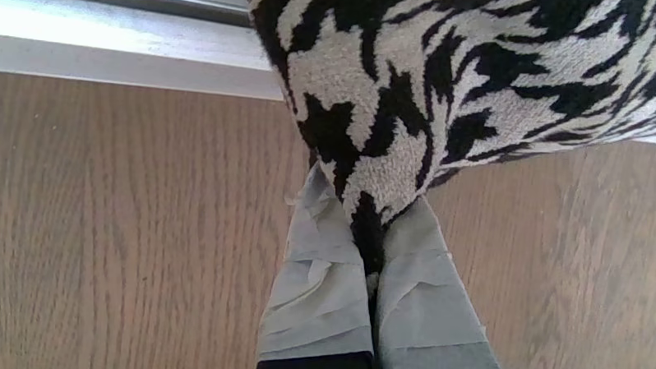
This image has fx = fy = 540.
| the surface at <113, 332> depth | 11.8 inches. |
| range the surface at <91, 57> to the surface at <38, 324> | 6.1 inches. |
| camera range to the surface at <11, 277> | 10.5 inches. |
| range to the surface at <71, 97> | 10.3 inches. |
